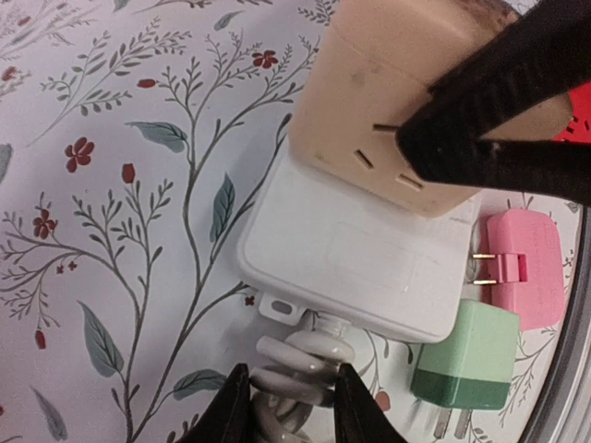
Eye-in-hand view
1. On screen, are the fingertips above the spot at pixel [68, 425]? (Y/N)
Y
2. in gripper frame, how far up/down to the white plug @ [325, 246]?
up by 1.6 inches
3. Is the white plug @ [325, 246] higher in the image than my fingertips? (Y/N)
Y
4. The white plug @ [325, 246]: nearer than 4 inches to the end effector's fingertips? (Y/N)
Y
